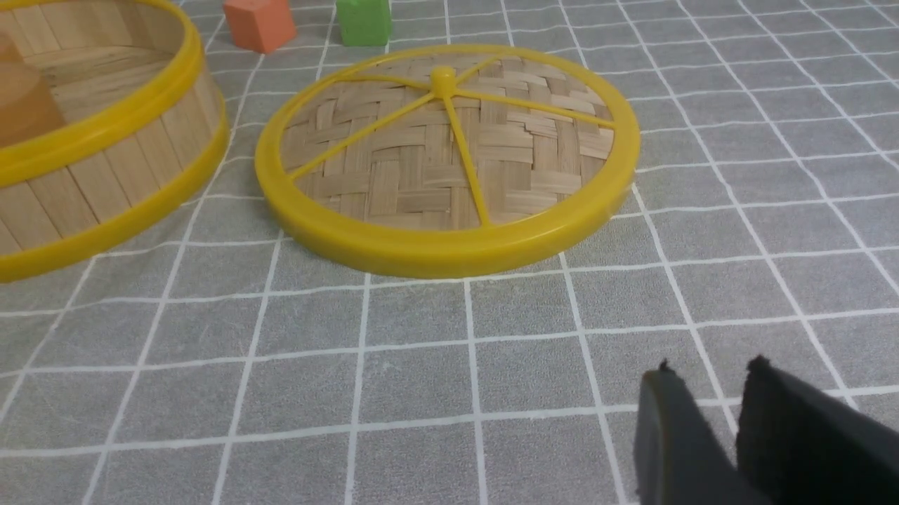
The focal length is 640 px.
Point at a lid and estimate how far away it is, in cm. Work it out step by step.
Position in the image: (435, 160)
Edge pixels: (255, 161), (637, 161)
Apparent size = 637 − 255 = 382 px
True size ≈ 21.3 cm
Distance from the camera = focal length × true size ÷ apparent size = 640 × 21.3 ÷ 382 = 35.7 cm
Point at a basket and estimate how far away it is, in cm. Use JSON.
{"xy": [106, 175], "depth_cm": 32.4}
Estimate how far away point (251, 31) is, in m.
0.495
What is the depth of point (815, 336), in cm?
27.1
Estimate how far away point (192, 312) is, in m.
0.308
